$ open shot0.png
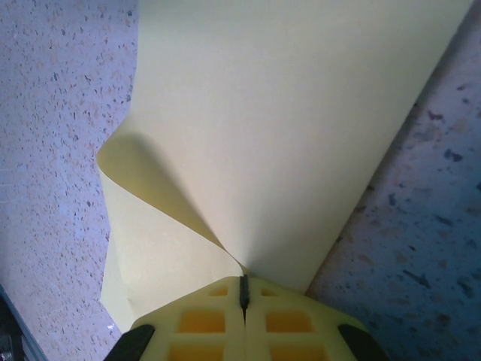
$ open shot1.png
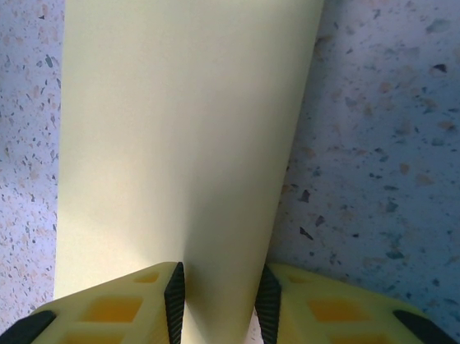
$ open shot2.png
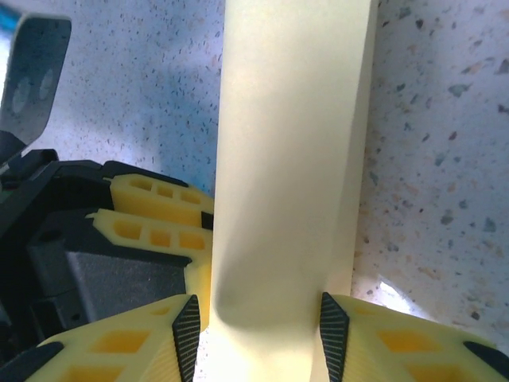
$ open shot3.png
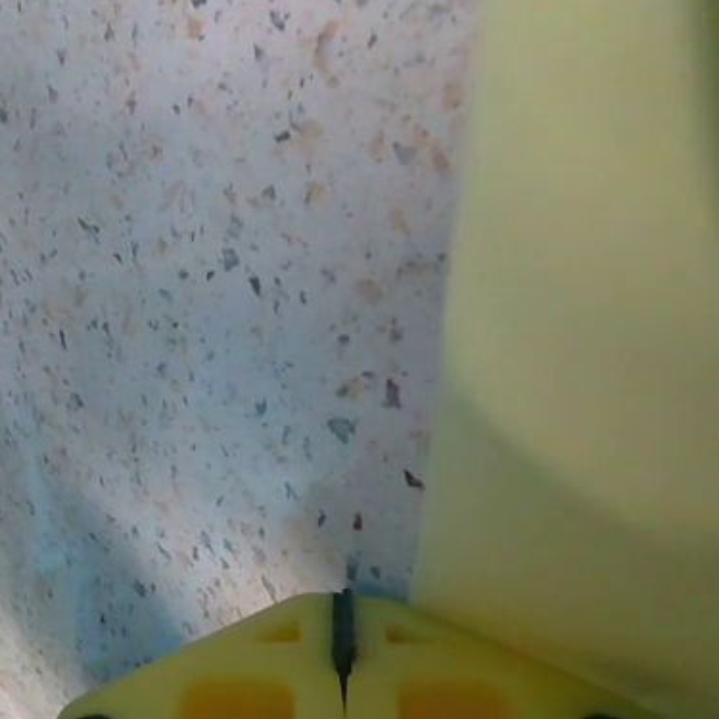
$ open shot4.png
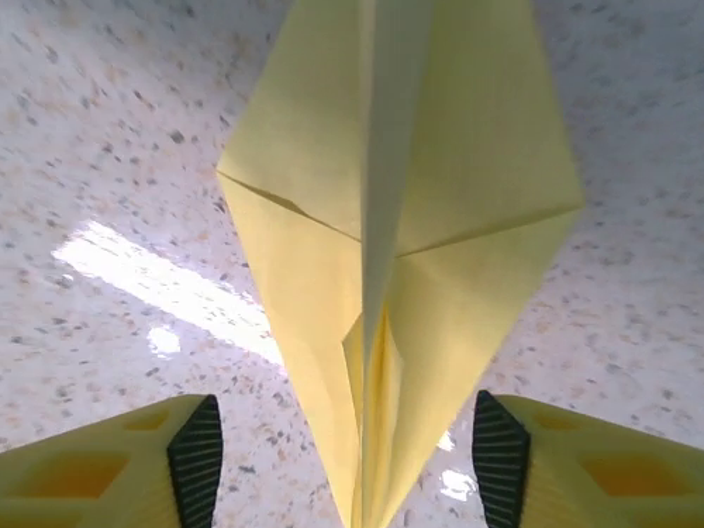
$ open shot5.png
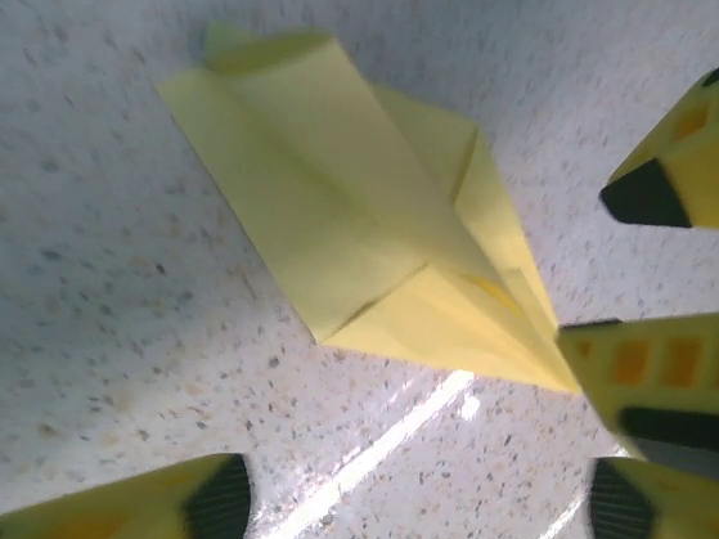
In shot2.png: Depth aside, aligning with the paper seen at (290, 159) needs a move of 0.8 centimeters to the right and 4.3 centimeters up.
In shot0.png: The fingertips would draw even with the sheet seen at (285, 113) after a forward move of 0.9 centimeters.
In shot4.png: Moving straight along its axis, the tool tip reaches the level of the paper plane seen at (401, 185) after 7.4 centimeters.
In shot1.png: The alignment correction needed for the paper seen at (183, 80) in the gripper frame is 1.2 centimeters to the left and 5.1 centimeters up.
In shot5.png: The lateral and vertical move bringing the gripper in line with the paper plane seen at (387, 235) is 1.3 centimeters to the left and 0.4 centimeters up.
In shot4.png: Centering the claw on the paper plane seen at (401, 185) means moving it 1.5 centimeters to the right and 1.2 centimeters up.
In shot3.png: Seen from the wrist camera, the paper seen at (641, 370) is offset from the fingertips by 2.4 centimeters to the right.
